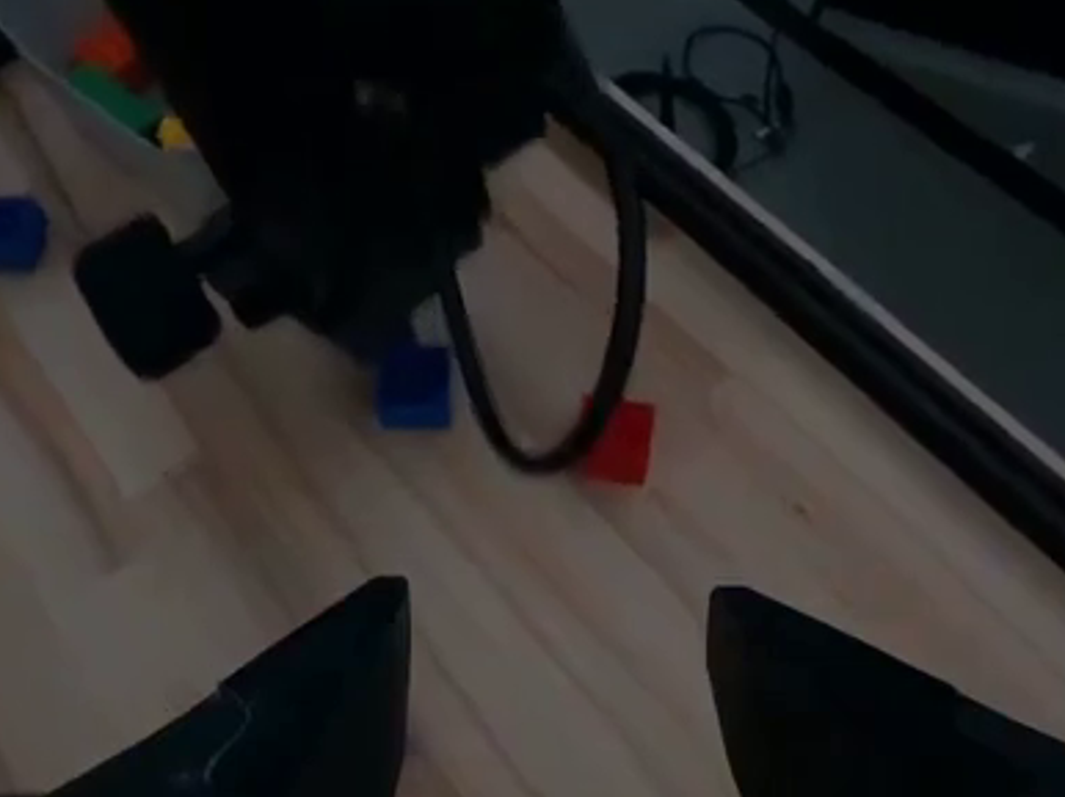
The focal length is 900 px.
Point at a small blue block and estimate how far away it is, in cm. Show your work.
Location: (9, 219)
Opposite edges: (4, 197), (4, 271)
Span in the image = 271 - 197 = 74 px
Real span ≈ 3.8 cm
Distance = focal length × real span / span in the image = 900 × 3.8 / 74 = 46.2 cm
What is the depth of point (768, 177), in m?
1.524
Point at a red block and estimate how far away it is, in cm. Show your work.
Location: (616, 461)
Opposite edges: (613, 480), (629, 402)
Span in the image = √((629 - 613)² + (480 - 402)²) = 80 px
Real span ≈ 3.4 cm
Distance = focal length × real span / span in the image = 900 × 3.4 / 80 = 38.2 cm
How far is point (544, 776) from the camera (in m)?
0.344
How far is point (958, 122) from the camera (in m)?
1.532
